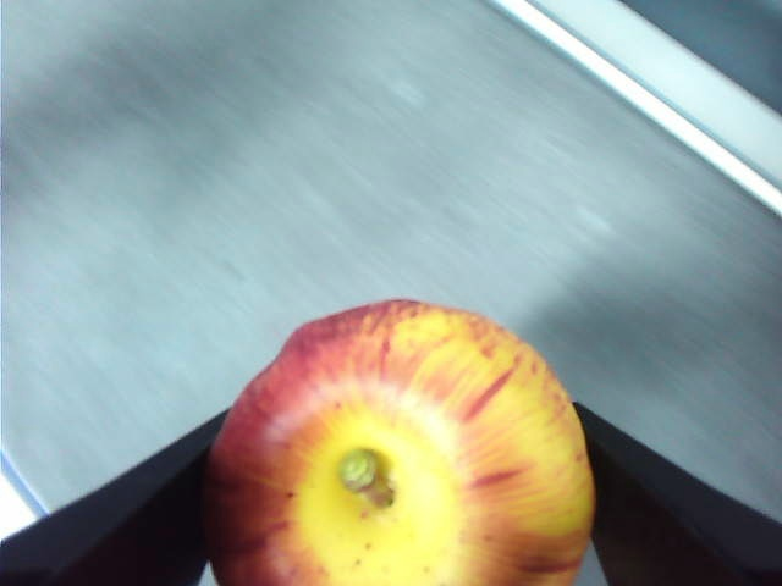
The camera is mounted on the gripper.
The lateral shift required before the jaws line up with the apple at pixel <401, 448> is 0.1 centimetres left.
